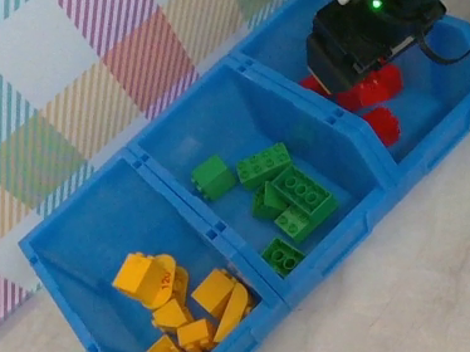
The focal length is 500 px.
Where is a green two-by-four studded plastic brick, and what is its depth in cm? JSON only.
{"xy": [263, 166], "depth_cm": 56.8}
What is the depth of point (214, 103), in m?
0.555
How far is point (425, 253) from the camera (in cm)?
48.5
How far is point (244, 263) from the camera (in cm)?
42.6
